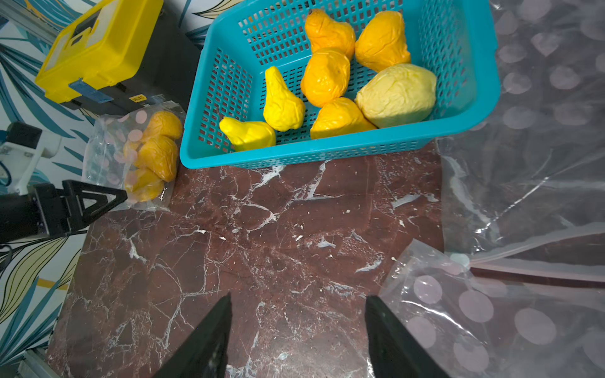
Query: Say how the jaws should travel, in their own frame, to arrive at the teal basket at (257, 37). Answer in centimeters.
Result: 7.4 cm to the left, 14.0 cm up and 38.1 cm forward
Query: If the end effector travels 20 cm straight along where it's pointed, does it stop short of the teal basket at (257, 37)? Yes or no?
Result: yes
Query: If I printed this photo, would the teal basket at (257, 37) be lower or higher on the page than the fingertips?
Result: higher
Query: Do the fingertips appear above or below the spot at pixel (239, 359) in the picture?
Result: above
